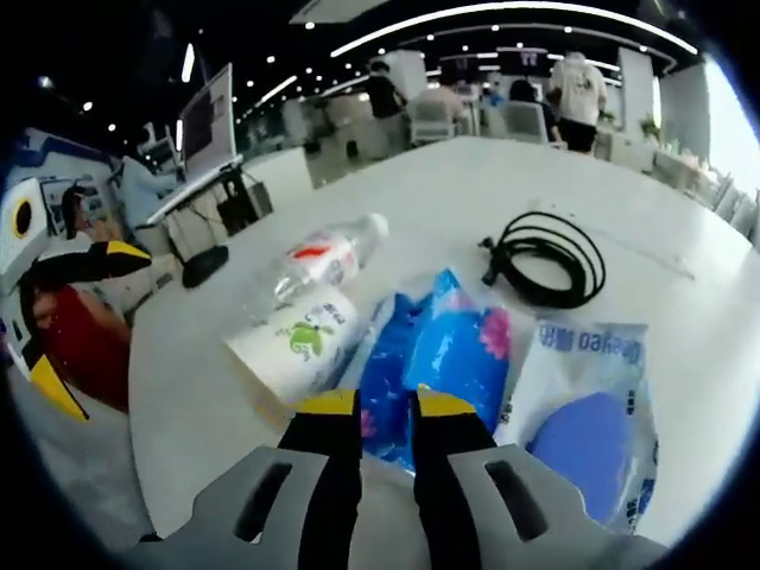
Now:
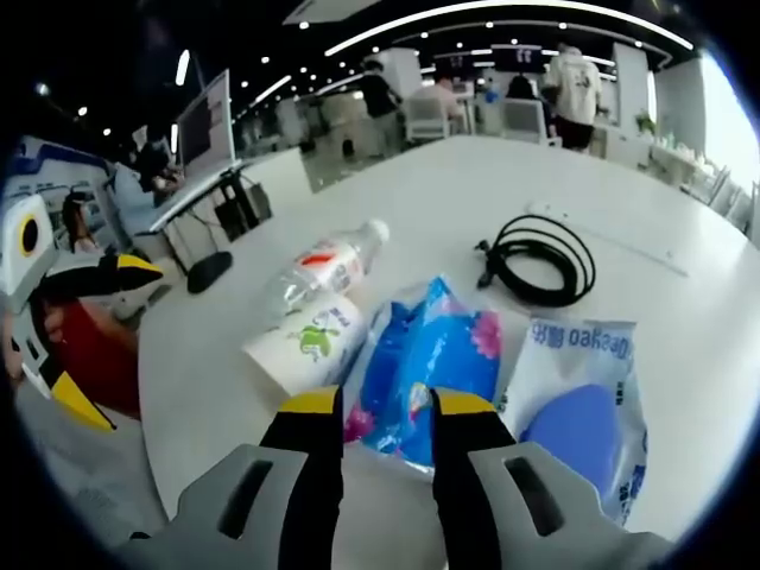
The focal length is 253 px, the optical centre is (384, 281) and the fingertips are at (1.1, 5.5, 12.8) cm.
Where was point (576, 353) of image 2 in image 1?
[586, 357]
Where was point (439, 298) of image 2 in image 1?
[448, 292]
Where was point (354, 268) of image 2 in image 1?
[349, 262]
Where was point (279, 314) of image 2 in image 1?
[268, 308]
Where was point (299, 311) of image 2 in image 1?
[290, 306]
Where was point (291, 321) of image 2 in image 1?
[281, 316]
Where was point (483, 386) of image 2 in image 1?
[491, 389]
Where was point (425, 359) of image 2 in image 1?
[430, 357]
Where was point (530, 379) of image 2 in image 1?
[537, 385]
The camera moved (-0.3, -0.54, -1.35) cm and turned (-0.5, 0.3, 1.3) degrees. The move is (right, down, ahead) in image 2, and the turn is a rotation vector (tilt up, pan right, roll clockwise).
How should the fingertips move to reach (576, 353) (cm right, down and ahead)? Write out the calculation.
In image 1: (586, 357)
Lens distortion: too large to triangulate
Depth by eye ≈ 13.8 cm
Right of the camera ≈ 13.9 cm
Down from the camera ≈ 5.2 cm
Offset = (right, down, depth) − fingertips = (13.9, 5.2, 13.8) − (1.1, 5.5, 12.8) = (12.8, -0.3, 1.0) cm
If I closed now, would that point be between the fingertips? no
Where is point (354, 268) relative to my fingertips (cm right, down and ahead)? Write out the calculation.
In image 1: (349, 262)
Lens distortion: small
Without the rotation = (349, 262) rotated by (0.5, -0.3, -1.3) degrees = (347, 261)
Disparity in x = 347 − 354 = -7 px, too small to triangulate
Depth by eye ≈ 23.9 cm
Right of the camera = (x − centre x) × depth ÷ focal length = (354 − 384) × 23.9 ÷ 253 = -2.8 cm
Down from the camera = (y − centre y) × depth ÷ focal length = (268 − 281) × 23.9 ÷ 253 = -1.2 cm
Offset = (right, down, depth) − fingertips = (-2.8, -1.2, 23.9) − (1.1, 5.5, 12.8) = (-3.9, -6.7, 11.1) cm
If I closed now, would that point be between the fingertips? no
